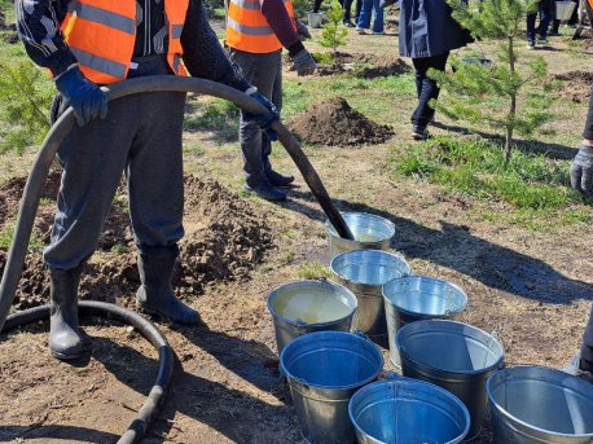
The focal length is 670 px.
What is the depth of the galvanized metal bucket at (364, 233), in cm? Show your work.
Edge pixels: (327, 235), (395, 229)
Real size ≈ 40.1 cm
Apparent size = sqrt((395 - 327)^2 + (235 - 229)^2) = 68 px
Distance = focal length * real size / apparent size = 670 * 40.1 / 68 = 395.1 cm
